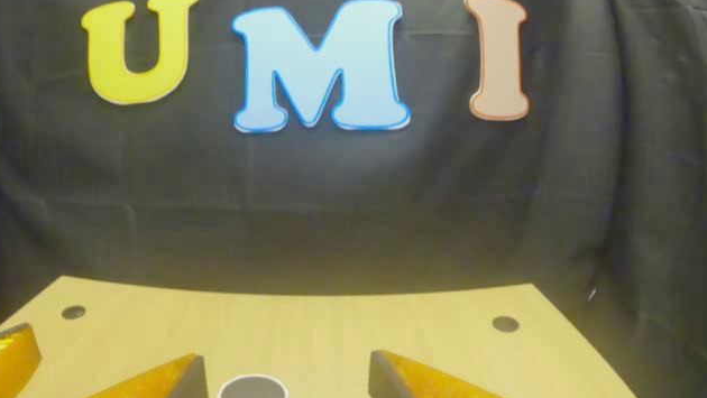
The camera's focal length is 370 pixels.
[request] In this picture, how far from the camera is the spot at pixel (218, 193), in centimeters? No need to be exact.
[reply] The distance from the camera to the spot at pixel (218, 193) is 69 cm.
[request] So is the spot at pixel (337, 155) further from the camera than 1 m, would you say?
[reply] no
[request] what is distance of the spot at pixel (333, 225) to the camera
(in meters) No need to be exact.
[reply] The spot at pixel (333, 225) appears at a camera distance of 0.74 m.
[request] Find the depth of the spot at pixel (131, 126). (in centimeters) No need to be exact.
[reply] The camera is separated from the spot at pixel (131, 126) by 62 cm.
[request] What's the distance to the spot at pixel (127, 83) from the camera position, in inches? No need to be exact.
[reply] The depth of the spot at pixel (127, 83) is 23 in.
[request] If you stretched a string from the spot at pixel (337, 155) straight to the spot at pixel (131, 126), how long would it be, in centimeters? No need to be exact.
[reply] distance from the spot at pixel (337, 155) to the spot at pixel (131, 126) is roughly 43 cm
